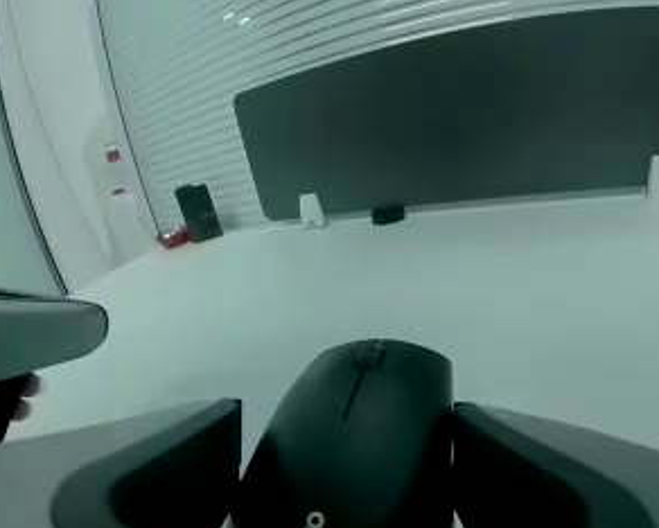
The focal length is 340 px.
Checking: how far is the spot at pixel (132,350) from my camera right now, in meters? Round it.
Roughly 0.34 meters from the viewpoint.
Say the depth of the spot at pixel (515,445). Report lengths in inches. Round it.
Maybe 3 inches.
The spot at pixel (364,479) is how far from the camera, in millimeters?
Roughly 87 millimeters from the viewpoint.
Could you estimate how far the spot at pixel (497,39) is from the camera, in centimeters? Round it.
Close to 35 centimeters.
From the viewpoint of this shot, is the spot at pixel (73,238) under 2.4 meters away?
yes
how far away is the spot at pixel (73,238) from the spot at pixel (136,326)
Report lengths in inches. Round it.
~67 inches
